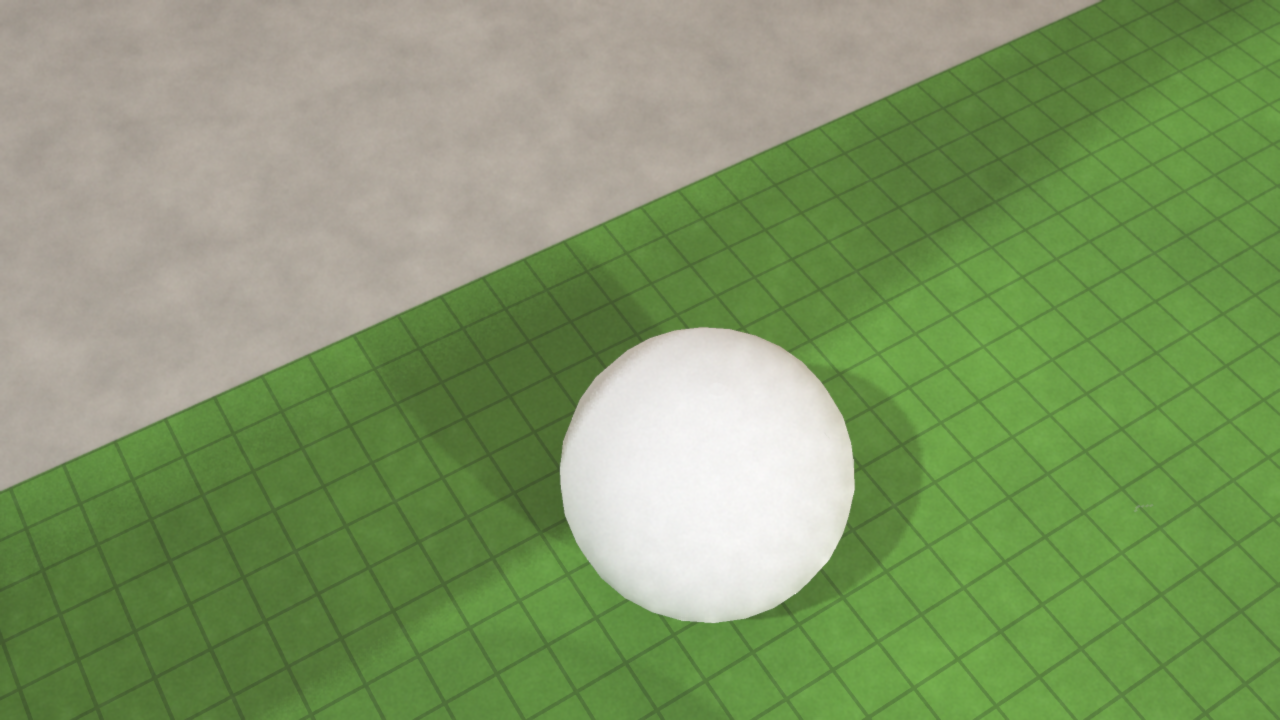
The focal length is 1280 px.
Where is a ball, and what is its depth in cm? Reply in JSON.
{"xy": [707, 475], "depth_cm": 18.5}
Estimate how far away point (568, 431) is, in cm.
20.4
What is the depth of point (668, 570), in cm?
19.0
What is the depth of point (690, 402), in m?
0.188
